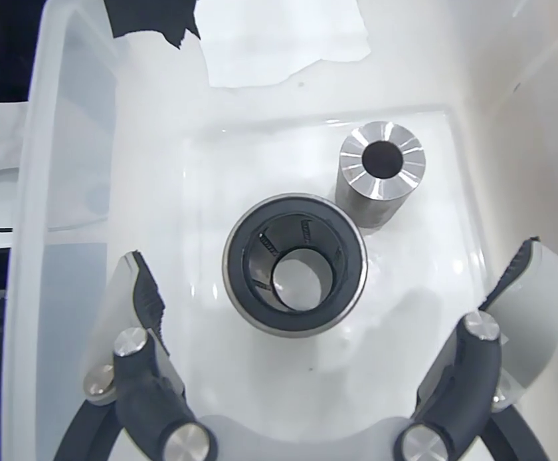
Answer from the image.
Input: Quick one: depth of the narrower steel cylinder near x=372, y=205 (centimeters)?
Output: Its depth is about 14.0 cm.
Input: Distance of pixel x=398, y=60 from the lens (centimeters)?
Output: About 15.3 cm.
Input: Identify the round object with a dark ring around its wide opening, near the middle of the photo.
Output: a hollow metal cylinder
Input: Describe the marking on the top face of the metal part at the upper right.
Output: lines radiating from the central hole
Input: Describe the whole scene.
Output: A camera looks down into a pale plastic bin holding two hollow metal cylindrical parts, one wider than the other. Two gripper fingers with dark links and silver joints reach in from the lower corners. Torn-edged pieces of black and white material are at the top of the view.
